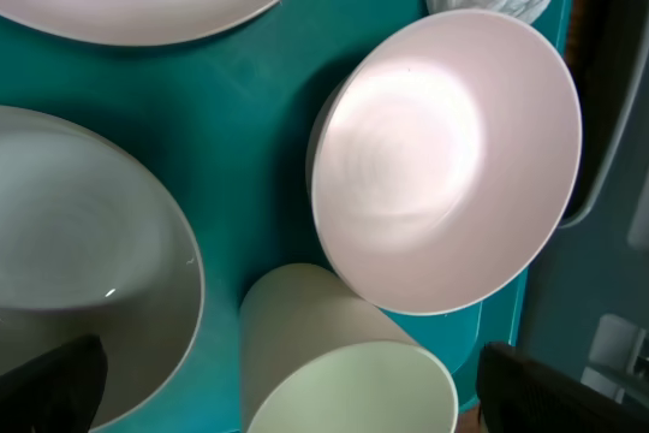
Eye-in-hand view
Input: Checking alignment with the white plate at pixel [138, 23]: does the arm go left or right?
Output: Left
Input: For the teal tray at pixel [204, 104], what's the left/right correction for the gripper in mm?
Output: Left by 37 millimetres
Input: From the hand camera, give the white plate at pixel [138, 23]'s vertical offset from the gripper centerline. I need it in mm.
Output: Up by 74 millimetres
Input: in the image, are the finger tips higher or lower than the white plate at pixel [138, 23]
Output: Lower
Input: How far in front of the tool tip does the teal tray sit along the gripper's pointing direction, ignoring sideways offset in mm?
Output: Approx. 98 millimetres
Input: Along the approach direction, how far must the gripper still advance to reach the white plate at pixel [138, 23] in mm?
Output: Approx. 87 millimetres
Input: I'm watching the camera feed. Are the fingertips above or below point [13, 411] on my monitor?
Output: Above
